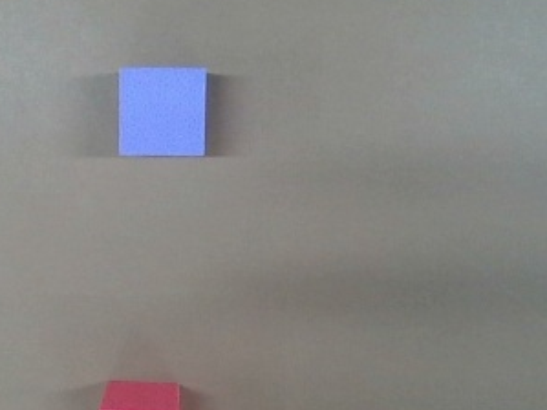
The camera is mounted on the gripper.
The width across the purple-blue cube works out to six centimetres.
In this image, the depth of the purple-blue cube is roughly forty-nine centimetres.
